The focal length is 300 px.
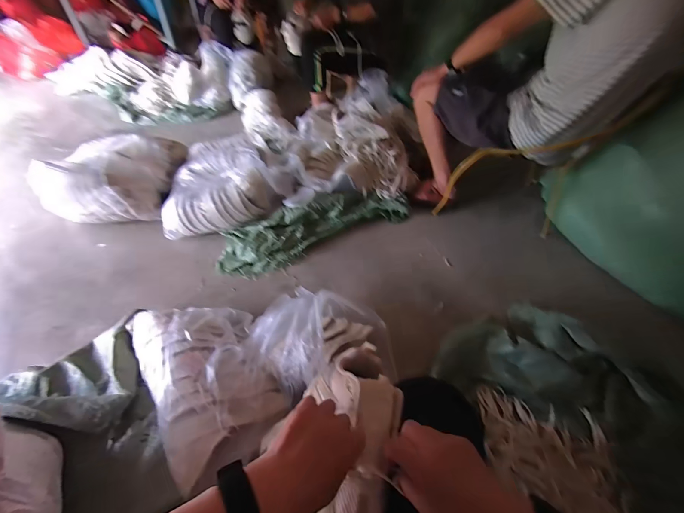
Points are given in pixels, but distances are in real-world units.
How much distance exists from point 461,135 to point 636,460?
3.320 ft

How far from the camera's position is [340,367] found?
42.4 cm

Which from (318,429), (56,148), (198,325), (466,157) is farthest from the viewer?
(56,148)

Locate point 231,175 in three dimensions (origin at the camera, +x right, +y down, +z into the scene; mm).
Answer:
(-392, -287, 1061)

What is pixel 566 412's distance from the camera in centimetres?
77.3

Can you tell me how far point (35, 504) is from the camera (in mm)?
491

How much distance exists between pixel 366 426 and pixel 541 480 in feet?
1.745

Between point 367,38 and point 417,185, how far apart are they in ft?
2.565

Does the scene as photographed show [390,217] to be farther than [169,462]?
Yes

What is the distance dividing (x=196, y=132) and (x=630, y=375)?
2238mm

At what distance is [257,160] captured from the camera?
3.663ft

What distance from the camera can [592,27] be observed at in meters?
0.770

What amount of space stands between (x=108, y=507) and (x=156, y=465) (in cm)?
11.2

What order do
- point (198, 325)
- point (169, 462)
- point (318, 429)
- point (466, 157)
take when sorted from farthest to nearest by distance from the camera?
point (466, 157) → point (198, 325) → point (169, 462) → point (318, 429)

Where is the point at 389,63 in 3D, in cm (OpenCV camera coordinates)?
(24.5, -98.9, 153.4)

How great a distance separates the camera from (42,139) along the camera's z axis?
1.594 meters

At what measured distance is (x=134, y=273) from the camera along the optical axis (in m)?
1.021

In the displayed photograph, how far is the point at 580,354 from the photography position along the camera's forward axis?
2.673ft

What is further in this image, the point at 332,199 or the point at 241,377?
the point at 332,199

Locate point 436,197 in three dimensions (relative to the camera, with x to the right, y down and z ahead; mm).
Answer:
(410, -257, 1302)

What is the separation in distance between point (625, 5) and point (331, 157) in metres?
0.933

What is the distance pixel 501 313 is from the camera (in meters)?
0.999
